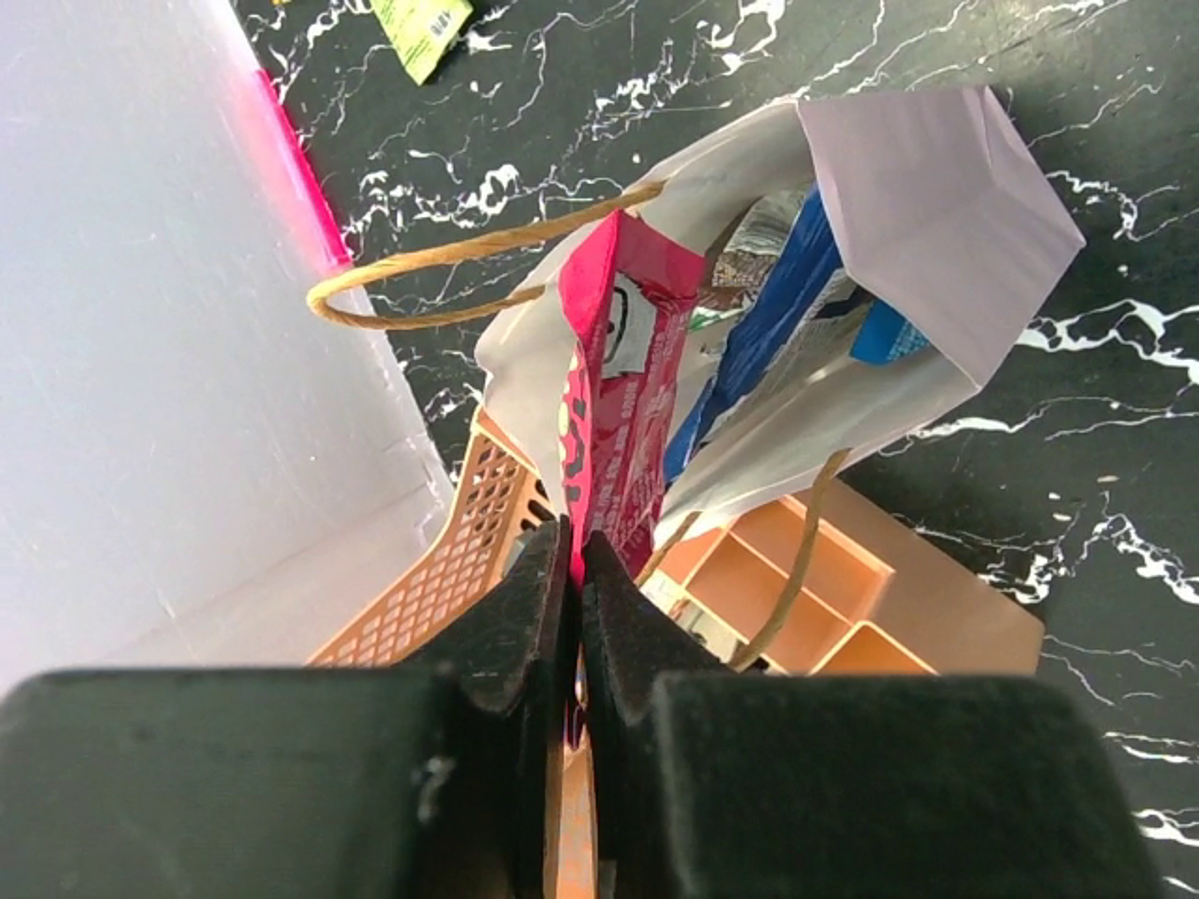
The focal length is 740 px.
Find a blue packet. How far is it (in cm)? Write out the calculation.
Position in the image: (888, 338)
Endpoints: (862, 326), (913, 352)
Span in pixels = sqrt((913 - 862)^2 + (352 - 326)^2) = 57 px
Real span: about 2.1 cm
Distance = focal length * real span / span in pixels = 740 * 2.1 / 57 = 27.3 cm
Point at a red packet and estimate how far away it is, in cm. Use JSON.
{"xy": [630, 281], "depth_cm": 12.8}
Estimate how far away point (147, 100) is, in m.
0.528
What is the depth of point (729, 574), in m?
0.420
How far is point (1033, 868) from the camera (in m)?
0.029
